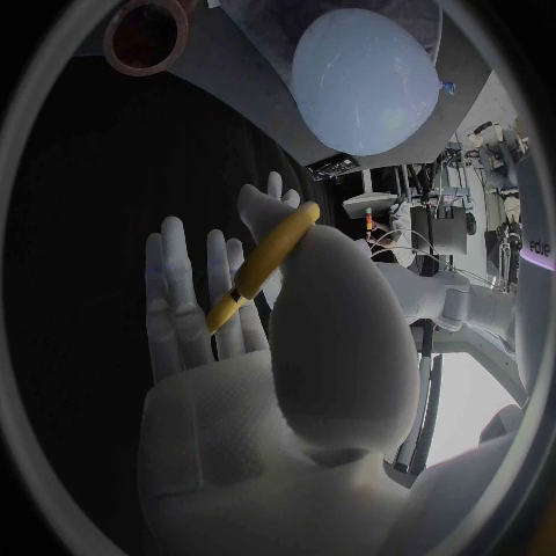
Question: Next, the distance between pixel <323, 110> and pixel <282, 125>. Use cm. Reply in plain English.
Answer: The distance separating pixel <323, 110> and pixel <282, 125> is roughly 27.1 centimeters.

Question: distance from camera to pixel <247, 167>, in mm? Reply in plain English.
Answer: The camera sees pixel <247, 167> at a depth of 758 millimeters.

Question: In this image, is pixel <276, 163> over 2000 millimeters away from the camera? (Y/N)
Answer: N.

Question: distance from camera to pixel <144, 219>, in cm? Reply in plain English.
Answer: In camera coordinates, pixel <144, 219> has a depth of 36.8 centimeters.

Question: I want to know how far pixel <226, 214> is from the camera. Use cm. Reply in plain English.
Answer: Measured from the camera, pixel <226, 214> is 66.6 centimeters away.

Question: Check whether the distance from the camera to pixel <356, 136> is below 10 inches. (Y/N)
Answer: Y.

